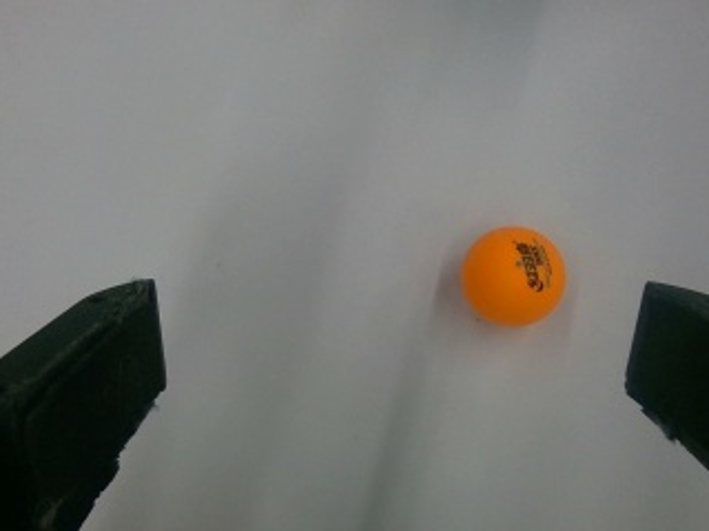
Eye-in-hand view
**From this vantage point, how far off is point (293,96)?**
Approx. 10.5 inches.

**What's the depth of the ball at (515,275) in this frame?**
Approx. 7.0 inches.

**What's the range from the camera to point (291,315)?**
Approx. 9.1 inches.

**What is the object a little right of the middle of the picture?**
An orange ping-pong ball

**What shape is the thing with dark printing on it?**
It is round, like a sphere.

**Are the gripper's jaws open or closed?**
Open

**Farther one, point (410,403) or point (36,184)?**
Point (36,184).

